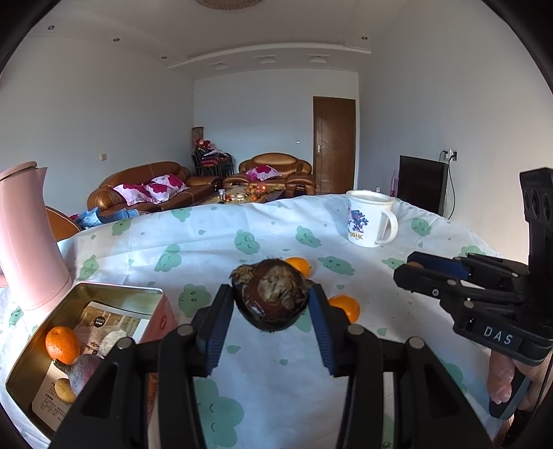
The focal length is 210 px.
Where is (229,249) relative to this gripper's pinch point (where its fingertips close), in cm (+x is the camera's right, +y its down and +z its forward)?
(-7.3, -1.2, 24.3)

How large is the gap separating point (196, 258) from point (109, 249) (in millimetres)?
181

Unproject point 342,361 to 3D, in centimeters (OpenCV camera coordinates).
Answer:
(2.6, 4.5, 6.3)

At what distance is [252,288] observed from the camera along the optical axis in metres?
0.11

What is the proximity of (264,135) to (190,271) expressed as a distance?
4225mm

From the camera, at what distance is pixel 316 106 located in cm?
362.2

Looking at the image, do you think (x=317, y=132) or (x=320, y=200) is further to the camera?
(x=317, y=132)

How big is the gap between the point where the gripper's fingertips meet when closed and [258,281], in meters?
0.03

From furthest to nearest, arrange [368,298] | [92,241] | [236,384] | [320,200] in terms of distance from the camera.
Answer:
[320,200] → [92,241] → [368,298] → [236,384]

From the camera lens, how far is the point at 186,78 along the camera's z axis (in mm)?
3326

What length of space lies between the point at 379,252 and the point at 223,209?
1.038ft

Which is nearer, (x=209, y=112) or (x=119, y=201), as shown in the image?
(x=119, y=201)

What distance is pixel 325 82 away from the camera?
132.40 inches

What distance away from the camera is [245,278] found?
0.367 feet

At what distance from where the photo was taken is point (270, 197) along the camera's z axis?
2151mm

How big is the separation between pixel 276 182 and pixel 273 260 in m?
3.24

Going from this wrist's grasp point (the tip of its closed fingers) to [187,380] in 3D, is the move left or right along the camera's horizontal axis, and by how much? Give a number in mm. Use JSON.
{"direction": "left", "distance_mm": 26}

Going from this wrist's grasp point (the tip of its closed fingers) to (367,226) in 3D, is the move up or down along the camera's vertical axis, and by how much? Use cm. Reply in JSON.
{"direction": "up", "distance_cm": 5.3}

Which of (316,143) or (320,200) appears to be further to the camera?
(316,143)

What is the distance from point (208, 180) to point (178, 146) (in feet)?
3.77

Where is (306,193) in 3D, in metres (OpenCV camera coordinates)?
(0.568, -0.673, 3.254)

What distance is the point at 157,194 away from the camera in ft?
7.50

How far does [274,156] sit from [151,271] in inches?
149.53

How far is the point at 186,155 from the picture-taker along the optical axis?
3.90 meters

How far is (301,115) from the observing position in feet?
12.23

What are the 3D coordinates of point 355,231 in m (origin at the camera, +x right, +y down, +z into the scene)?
(0.164, -0.009, 0.386)

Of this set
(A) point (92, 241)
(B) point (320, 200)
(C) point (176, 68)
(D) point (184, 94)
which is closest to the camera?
(A) point (92, 241)
